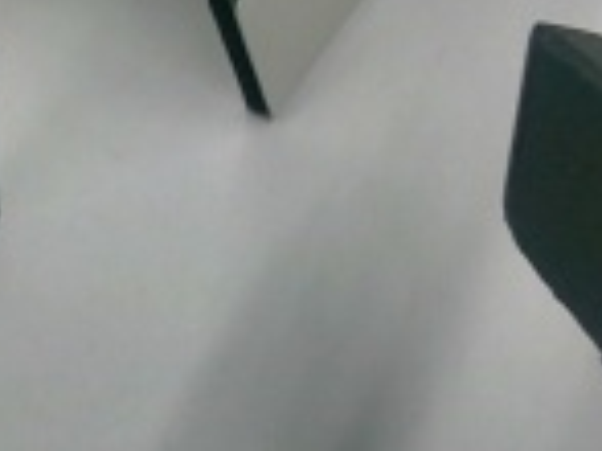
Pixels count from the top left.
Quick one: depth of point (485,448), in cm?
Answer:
~13.7 cm
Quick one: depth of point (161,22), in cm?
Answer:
~17.1 cm
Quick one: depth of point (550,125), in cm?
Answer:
~9.8 cm
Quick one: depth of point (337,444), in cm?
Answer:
~13.7 cm
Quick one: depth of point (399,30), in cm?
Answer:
~17.0 cm
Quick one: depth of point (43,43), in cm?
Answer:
~16.9 cm
